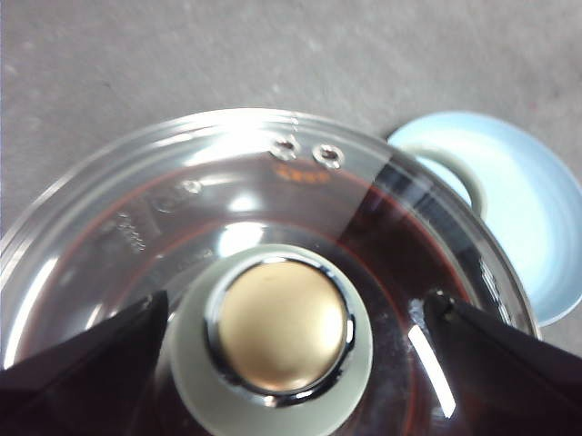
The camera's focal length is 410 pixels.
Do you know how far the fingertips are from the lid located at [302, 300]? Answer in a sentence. The gap between the jaw tips and the lid located at [302, 300] is about 0.3 cm.
